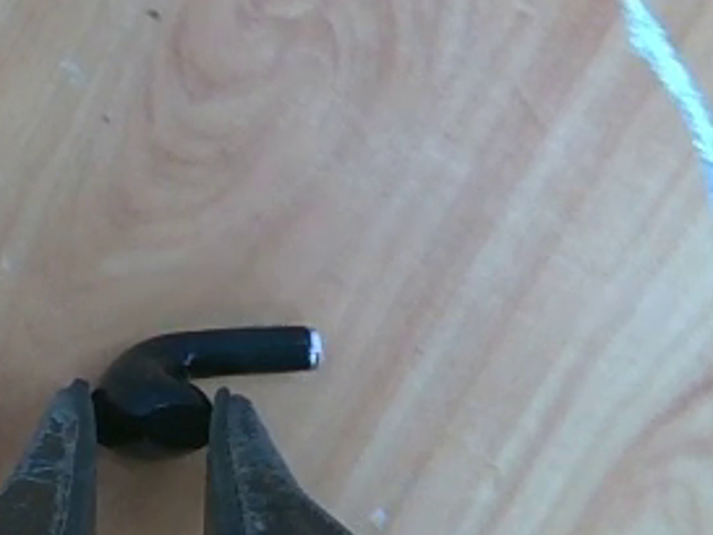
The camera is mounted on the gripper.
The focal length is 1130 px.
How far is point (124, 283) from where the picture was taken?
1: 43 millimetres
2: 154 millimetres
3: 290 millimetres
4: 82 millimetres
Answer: 2
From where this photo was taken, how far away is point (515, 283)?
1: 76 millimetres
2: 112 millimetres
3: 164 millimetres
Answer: 3
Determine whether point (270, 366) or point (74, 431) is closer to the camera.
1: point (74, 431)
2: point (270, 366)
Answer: 1
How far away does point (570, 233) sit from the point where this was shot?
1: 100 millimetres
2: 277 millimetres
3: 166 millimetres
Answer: 3
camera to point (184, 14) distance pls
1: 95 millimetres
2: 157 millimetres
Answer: 2
